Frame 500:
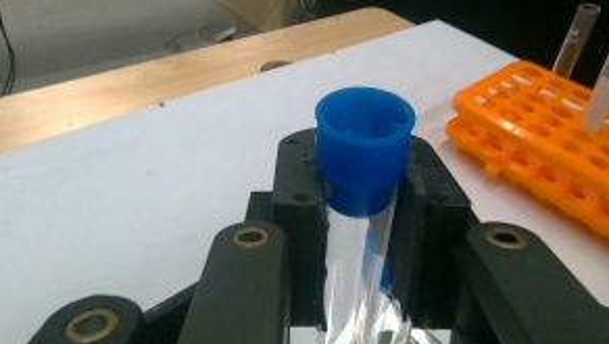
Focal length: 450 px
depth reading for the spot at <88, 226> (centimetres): 27
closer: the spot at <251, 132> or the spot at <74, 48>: spot at <251, 132>
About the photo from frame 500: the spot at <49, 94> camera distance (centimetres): 40
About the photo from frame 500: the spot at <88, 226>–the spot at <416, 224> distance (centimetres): 24
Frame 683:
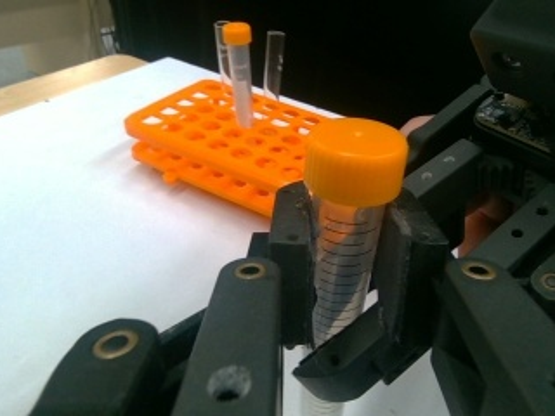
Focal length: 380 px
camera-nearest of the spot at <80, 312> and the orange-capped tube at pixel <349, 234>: orange-capped tube at pixel <349, 234>
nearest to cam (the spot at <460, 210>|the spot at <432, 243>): spot at <432, 243>
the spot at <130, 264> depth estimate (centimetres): 27
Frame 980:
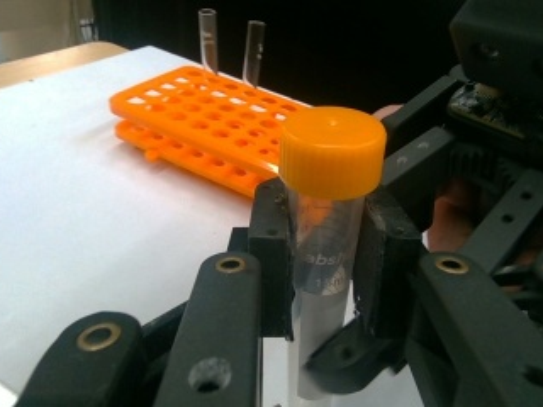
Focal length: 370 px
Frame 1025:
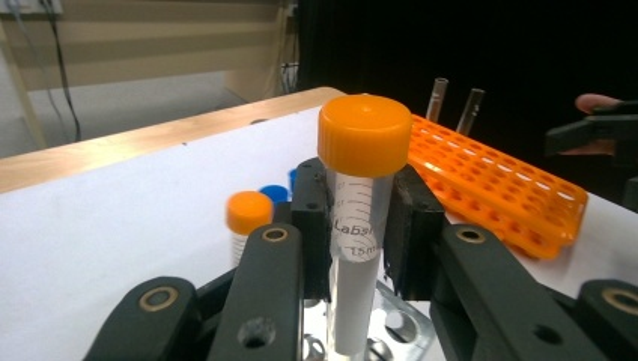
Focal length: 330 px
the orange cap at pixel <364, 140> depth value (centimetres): 8
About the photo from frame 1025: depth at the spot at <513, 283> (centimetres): 6
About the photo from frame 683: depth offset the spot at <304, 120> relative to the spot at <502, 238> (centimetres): 26
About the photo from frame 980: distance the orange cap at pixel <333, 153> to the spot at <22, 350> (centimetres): 21
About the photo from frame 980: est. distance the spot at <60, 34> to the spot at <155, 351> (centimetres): 193
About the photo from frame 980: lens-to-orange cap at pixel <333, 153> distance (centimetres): 8
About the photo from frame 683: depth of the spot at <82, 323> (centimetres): 23
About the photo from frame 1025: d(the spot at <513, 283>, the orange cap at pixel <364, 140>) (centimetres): 4
